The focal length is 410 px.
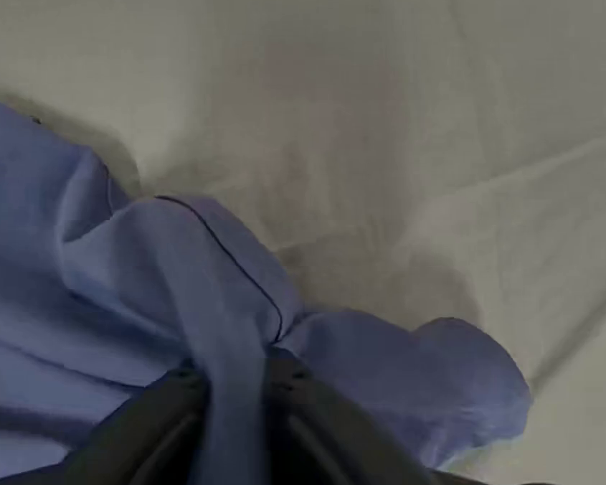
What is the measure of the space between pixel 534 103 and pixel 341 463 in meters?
0.216

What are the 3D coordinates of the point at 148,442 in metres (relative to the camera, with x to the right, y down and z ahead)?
(-0.028, 0.040, 0.070)

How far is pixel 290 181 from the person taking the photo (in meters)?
0.188

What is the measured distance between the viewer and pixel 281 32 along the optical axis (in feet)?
0.639

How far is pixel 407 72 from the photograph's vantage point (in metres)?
0.198

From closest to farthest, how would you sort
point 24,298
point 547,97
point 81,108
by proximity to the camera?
point 24,298 < point 81,108 < point 547,97

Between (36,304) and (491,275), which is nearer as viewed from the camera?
(36,304)

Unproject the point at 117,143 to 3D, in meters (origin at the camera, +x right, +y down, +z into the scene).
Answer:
(-0.091, -0.047, 0.182)

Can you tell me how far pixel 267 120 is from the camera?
18.9 cm

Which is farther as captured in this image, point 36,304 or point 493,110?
point 493,110

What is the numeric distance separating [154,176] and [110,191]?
0.024m

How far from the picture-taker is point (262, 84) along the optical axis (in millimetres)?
191

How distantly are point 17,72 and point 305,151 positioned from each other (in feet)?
0.569

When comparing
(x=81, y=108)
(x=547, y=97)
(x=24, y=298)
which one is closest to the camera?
(x=24, y=298)

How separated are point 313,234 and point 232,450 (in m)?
0.114

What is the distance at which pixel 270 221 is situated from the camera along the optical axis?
0.185 metres

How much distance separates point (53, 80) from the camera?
0.182 m

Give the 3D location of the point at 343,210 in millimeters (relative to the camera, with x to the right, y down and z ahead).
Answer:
(19, -14, 188)

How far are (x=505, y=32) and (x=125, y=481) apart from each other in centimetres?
26.8

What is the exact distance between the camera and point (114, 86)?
185 mm

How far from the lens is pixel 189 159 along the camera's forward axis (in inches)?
7.26

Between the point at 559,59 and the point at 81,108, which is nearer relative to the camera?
the point at 81,108
